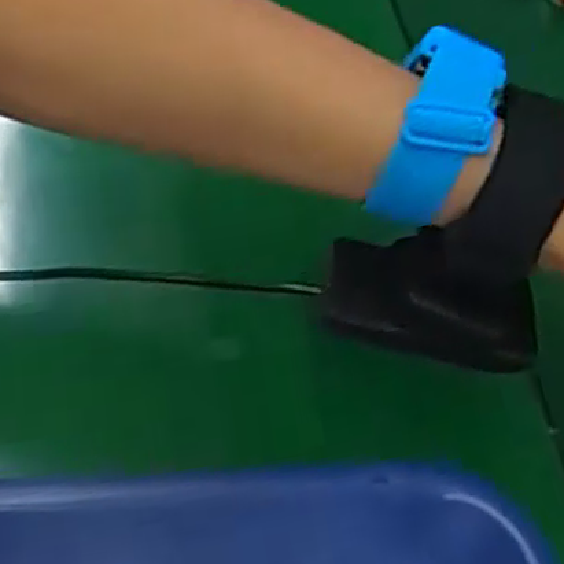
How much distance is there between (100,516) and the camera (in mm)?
289

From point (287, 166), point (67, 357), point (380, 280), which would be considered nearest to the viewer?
point (287, 166)

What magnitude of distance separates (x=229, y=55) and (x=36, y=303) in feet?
0.887

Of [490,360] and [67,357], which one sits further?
[67,357]

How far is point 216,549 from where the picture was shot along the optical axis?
0.986 ft

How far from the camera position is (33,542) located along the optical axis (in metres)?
0.285

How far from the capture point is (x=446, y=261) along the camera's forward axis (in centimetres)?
29.3

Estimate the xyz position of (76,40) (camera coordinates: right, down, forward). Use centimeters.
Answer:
(-5.7, -6.7, 25.2)

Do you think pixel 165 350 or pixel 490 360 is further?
pixel 165 350

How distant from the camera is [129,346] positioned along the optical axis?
1.698 ft

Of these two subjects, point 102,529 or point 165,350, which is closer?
point 102,529

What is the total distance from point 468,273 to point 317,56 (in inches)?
3.15

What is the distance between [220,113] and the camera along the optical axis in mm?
265

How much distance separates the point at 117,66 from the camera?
257mm

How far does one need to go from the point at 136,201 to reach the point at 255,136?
18.4 centimetres

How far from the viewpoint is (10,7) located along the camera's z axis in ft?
0.825

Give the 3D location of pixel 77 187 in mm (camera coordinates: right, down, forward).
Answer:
(-97, -45, 437)

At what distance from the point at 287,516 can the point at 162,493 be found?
0.041 metres

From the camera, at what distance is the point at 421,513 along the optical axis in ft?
1.003

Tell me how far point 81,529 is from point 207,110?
132 mm

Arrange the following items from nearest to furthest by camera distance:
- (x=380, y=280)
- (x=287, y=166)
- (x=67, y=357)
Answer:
(x=287, y=166)
(x=380, y=280)
(x=67, y=357)

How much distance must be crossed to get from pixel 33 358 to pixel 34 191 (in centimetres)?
11.1

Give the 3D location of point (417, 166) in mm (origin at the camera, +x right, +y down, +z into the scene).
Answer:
(38, -33, 265)
